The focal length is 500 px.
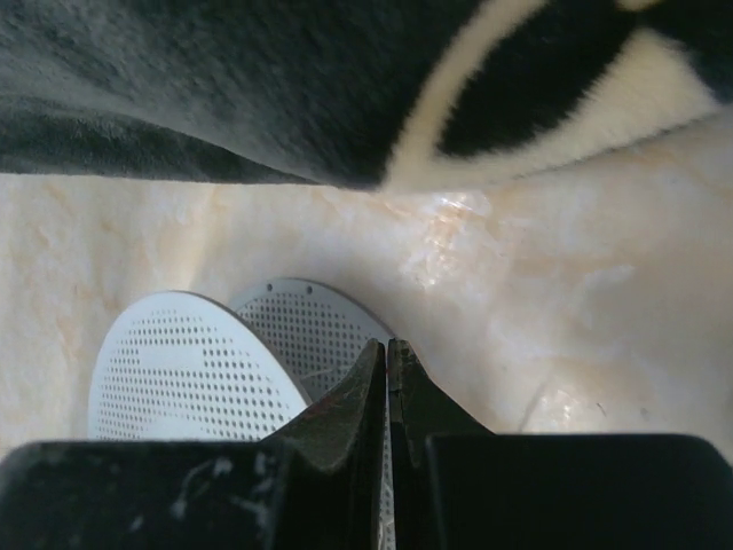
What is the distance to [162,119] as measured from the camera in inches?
4.11

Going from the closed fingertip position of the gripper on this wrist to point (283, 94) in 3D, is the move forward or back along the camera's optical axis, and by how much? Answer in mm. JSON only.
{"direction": "back", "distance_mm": 68}

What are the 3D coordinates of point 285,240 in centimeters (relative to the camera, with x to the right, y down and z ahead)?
(-4.2, -1.8, 26.5)

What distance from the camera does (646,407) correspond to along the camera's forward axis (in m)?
0.159

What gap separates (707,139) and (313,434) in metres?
0.145

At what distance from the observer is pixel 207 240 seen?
1.015 feet

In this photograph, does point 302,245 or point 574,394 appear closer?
point 574,394

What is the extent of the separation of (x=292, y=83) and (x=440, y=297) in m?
0.141

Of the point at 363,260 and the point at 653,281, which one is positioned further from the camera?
the point at 363,260

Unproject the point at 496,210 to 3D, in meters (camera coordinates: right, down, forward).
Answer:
(0.050, -0.025, 0.188)

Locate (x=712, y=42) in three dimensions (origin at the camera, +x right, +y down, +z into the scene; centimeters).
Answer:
(5.9, -3.9, 7.9)

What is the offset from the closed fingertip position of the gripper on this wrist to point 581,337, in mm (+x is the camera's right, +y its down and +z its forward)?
(70, 1, 23)

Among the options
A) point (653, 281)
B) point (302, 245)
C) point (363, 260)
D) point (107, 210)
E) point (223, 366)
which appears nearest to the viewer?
point (653, 281)

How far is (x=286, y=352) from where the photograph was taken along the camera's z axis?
0.263 meters

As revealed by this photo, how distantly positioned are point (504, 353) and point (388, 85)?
134mm

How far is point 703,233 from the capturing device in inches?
5.71

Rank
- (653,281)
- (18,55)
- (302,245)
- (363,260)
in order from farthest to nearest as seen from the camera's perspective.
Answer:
(302,245)
(363,260)
(653,281)
(18,55)

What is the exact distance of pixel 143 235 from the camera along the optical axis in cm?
35.7

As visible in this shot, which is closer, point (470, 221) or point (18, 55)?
point (18, 55)

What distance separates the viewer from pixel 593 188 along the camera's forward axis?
0.540ft

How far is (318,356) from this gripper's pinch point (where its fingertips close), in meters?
0.107

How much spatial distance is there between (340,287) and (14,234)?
1.424ft

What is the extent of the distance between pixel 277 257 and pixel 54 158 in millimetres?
107

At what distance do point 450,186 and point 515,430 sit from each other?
128 mm

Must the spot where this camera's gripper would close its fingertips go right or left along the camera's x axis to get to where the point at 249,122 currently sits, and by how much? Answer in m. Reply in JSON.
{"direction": "left", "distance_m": 0.027}

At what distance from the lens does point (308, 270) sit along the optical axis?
25.6cm

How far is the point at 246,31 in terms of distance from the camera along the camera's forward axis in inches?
2.80
